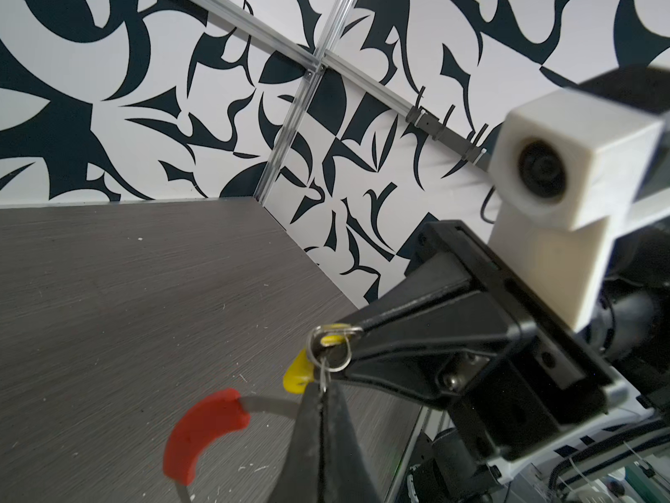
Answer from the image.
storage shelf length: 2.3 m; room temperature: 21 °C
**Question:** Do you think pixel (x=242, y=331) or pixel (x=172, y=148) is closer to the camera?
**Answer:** pixel (x=242, y=331)

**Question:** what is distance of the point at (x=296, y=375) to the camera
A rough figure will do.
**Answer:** ~13 centimetres

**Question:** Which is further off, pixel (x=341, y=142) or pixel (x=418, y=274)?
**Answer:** pixel (x=341, y=142)

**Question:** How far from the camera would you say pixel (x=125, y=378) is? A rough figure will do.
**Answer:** ~36 centimetres

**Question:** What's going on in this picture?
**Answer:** A black robot gripper is reaching over a dark wood-grain surface with a small metal ring and a yellow item at its fingertips, a curved red item nearby, and walls covered in a bold black-and-white pattern behind.

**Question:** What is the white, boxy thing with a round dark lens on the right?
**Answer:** A camera

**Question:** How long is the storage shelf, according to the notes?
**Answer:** The storage shelf is 2.3 m long.

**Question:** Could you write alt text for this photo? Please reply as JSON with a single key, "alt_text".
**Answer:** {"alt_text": "Black robot gripper fingers near a metal ring and a yellow item above a dark wood-grain surface, with black-and-white patterned panels behind."}

